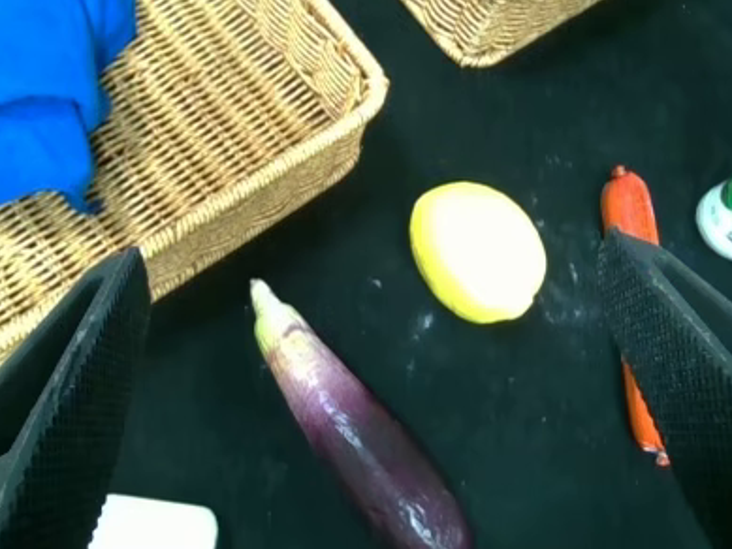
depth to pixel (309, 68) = 14.1in
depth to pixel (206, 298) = 13.0in
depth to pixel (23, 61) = 11.0in
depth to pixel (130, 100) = 13.8in
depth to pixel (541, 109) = 16.6in
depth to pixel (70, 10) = 12.0in
